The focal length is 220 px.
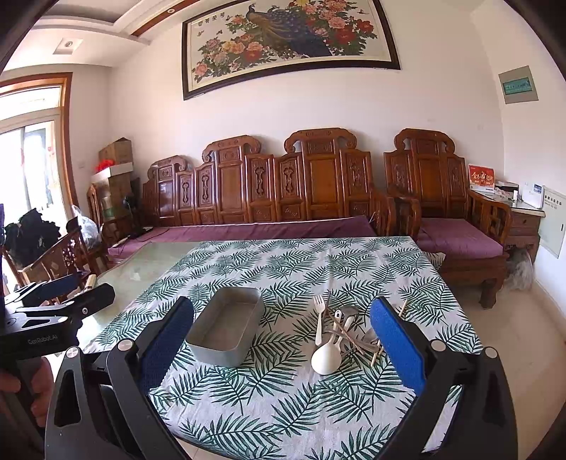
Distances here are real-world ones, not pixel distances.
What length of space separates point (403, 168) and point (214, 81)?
1651mm

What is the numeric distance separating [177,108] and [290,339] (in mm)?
2065

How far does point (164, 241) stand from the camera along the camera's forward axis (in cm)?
146.4

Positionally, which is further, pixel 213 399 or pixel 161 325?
pixel 213 399

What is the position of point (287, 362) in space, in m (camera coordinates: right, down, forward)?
(0.011, 0.237, 0.369)

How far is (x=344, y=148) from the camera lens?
1.390m

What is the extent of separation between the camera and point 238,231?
57.49 inches

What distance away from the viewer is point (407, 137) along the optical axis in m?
1.248

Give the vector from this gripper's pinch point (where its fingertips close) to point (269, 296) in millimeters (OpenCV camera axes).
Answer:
(-34, 121, 450)

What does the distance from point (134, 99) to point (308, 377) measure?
2.730 meters

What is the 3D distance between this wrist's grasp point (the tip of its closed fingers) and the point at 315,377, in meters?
0.295

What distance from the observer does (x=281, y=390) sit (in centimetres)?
30.9

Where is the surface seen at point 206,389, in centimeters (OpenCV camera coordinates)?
(-13.8, 27.6, 31.4)

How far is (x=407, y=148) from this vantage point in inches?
50.44

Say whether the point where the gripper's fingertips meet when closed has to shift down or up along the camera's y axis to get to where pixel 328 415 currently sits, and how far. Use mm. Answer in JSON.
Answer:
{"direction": "down", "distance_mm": 239}

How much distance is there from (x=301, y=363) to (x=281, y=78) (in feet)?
5.737

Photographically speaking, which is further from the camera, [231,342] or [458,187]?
[458,187]

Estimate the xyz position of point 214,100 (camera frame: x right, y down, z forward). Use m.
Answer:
(-0.566, -1.156, 1.497)

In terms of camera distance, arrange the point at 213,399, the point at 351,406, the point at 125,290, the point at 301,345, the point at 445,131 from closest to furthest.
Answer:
1. the point at 351,406
2. the point at 213,399
3. the point at 301,345
4. the point at 125,290
5. the point at 445,131

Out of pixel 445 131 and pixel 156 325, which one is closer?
pixel 156 325

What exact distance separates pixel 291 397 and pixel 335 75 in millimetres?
1786

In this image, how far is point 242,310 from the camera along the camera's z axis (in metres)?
0.526

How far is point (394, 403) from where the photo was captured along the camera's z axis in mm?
241

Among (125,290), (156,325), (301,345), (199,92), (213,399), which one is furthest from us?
(199,92)

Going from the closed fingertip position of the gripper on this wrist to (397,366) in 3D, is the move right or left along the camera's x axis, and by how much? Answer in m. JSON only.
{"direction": "right", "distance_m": 0.052}

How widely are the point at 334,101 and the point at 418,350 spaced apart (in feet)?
5.460

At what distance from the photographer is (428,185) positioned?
127.3 cm
